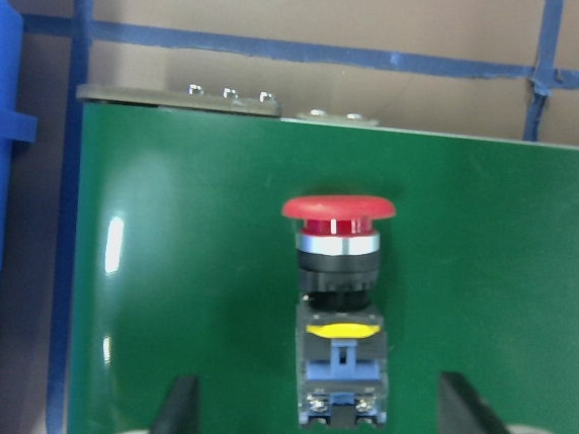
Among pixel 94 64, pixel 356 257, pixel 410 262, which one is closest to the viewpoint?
pixel 356 257

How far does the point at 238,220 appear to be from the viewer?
0.184m

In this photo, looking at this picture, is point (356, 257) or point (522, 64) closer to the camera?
point (356, 257)

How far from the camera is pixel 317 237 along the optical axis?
168 millimetres

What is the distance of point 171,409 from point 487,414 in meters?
0.088

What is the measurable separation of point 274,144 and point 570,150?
0.115 m

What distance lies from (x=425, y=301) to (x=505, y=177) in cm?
5.8

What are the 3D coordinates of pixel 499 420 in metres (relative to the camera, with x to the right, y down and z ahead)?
(0.053, 0.052, 0.120)

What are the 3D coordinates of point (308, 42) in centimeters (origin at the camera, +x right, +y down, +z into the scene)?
(1.0, -9.2, 25.1)

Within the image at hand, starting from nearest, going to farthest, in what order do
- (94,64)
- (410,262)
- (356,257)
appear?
(356,257) < (410,262) < (94,64)

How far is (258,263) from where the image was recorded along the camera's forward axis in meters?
0.185

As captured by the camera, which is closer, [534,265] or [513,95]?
[534,265]

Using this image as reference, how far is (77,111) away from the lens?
0.823 feet

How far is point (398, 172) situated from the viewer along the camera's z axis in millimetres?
185

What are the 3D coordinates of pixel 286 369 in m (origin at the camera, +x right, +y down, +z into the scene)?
(-0.001, 0.062, 0.188)

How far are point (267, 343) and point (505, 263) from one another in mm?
100

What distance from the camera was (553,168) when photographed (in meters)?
0.186

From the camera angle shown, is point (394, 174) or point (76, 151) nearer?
point (394, 174)

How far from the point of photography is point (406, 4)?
0.820 feet

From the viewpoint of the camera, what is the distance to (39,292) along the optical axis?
0.256 m

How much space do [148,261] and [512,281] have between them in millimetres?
145

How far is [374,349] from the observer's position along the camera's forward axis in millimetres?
167

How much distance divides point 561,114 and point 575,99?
11mm
